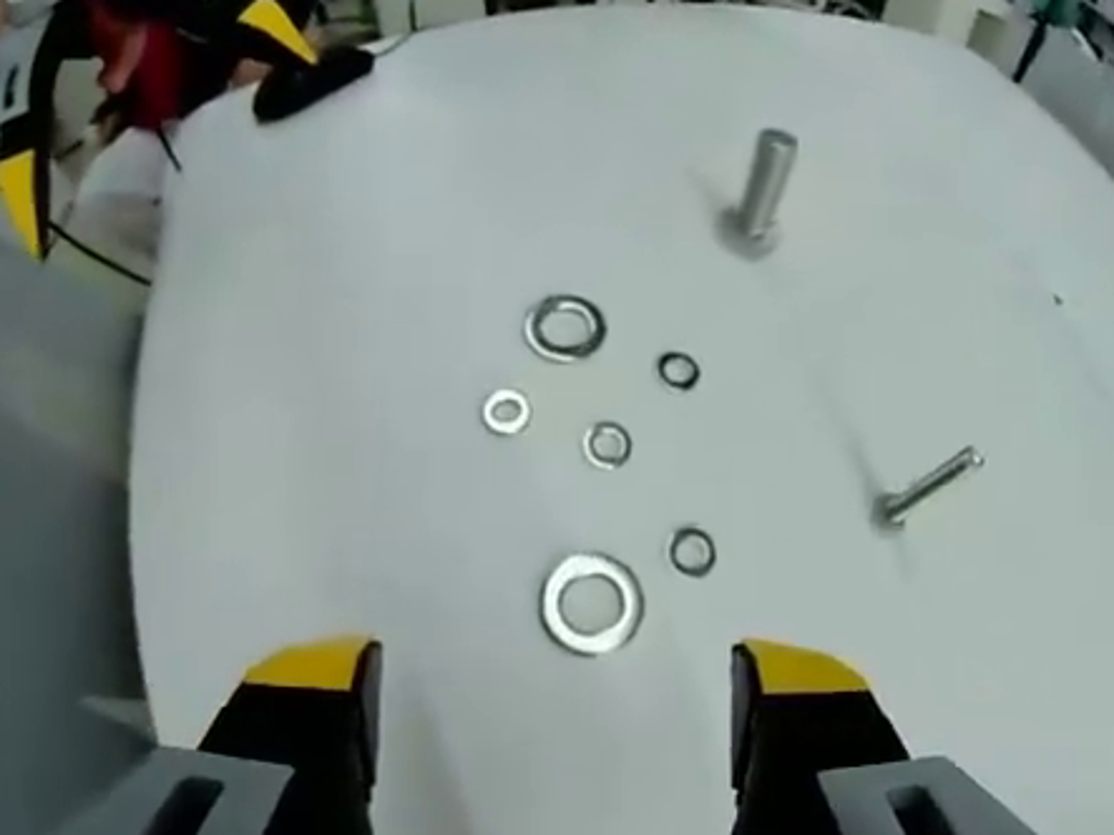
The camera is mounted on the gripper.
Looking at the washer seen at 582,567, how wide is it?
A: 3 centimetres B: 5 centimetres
A
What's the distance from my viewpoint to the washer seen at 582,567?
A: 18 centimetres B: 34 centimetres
A
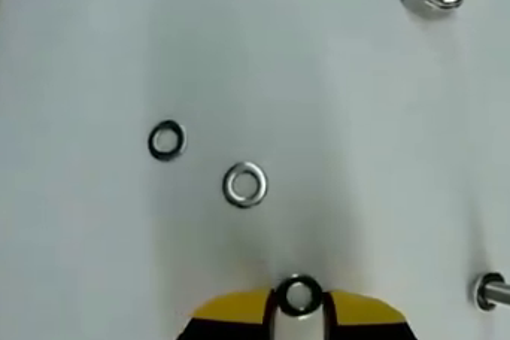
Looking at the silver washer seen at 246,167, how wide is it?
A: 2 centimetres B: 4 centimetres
A
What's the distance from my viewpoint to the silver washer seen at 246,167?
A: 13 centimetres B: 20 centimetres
A
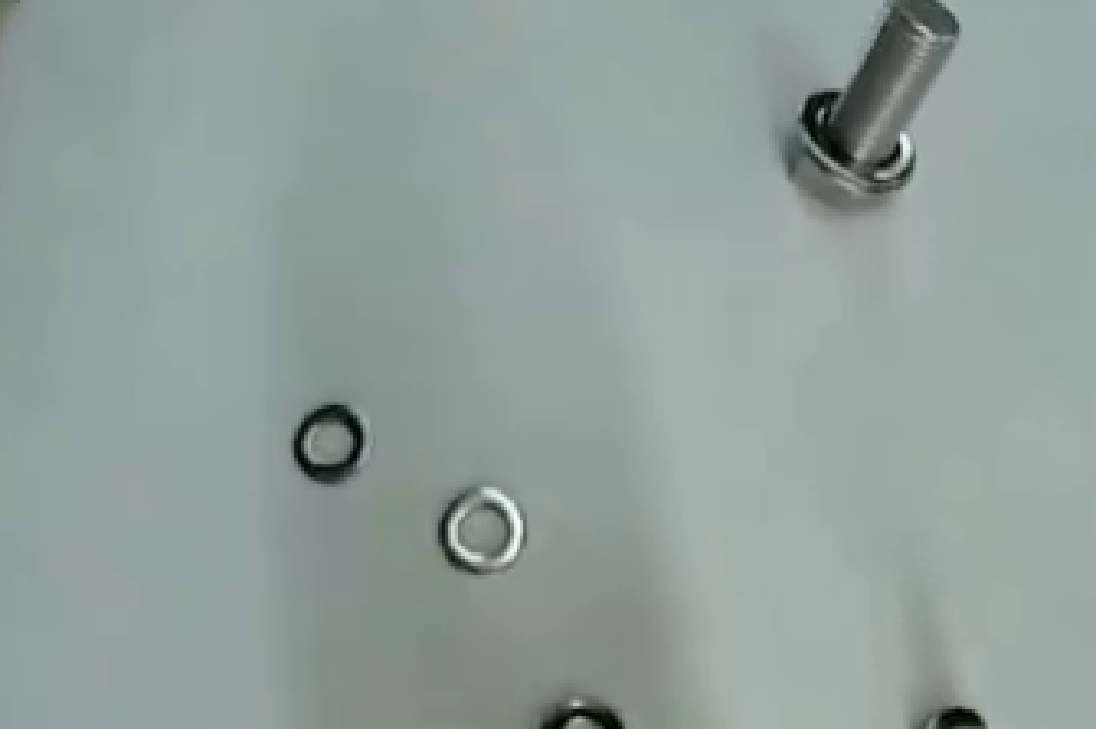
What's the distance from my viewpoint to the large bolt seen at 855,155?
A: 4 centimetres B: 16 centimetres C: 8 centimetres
B
